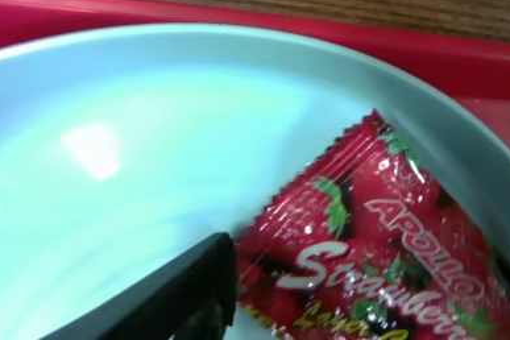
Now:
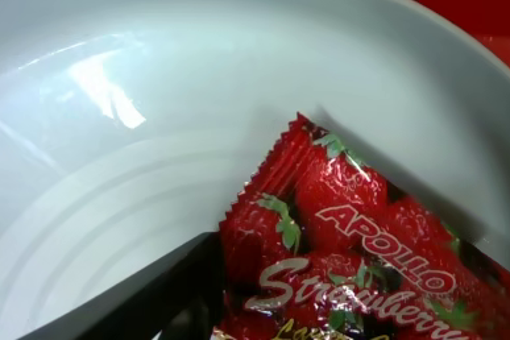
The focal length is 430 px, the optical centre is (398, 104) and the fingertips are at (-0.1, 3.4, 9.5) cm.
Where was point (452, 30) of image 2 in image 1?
[438, 97]
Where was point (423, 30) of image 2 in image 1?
[416, 97]
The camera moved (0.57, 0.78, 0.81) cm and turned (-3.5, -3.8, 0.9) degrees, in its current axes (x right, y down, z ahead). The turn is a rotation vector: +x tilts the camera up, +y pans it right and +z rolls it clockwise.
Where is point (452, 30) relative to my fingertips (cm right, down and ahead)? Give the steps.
Match in image 1: (438, 97)
Lens distortion: small
Without the rotation = (438, 97) rotated by (3.5, 3.8, -0.9) degrees = (467, 70)
Shift in y = 70 − 30 = 40 px
Pixels from centre = 70 − 104 = -34 px
Depth = (focal length × move down − pixels from centre × move ahead) / shift = (430 × 0.78 − (-34) × 0.81) / 40 = (335.4 − (-27.54)) / 40 = 362.94 / 40 = 9.1 cm
Right of the camera = (x − centre x) × depth / focal length = (452 − 398) × 9.1 / 430 = 1.1 cm
Down from the camera = (y − centre y) × depth / focal length = (30 − 104) × 9.1 / 430 = -1.6 cm
Offset = (right, down, depth) − fingertips = (1.1, -1.6, 9.1) − (-0.1, 3.4, 9.5) = (1.2, -5.0, -0.4) cm
Would the fingertips close on that exact spot? no
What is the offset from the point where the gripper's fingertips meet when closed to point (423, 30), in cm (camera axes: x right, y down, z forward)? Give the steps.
Match in image 1: (416, 97)
Lens distortion: small
Without the rotation = (416, 97) rotated by (3.5, 3.8, -0.9) degrees = (444, 70)
Shift in y = 70 − 30 = 40 px
Pixels from centre = 70 − 104 = -34 px
Depth = (focal length × move down − pixels from centre × move ahead) / shift = (430 × 0.78 − (-34) × 0.81) / 40 = (335.4 − (-27.54)) / 40 = 362.94 / 40 = 9.1 cm
Right of the camera = (x − centre x) × depth / focal length = (423 − 398) × 9.1 / 430 = 0.5 cm
Down from the camera = (y − centre y) × depth / focal length = (30 − 104) × 9.1 / 430 = -1.6 cm
Offset = (right, down, depth) − fingertips = (0.5, -1.6, 9.1) − (-0.1, 3.4, 9.5) = (0.6, -5.0, -0.4) cm
Would the fingertips close on that exact spot? no
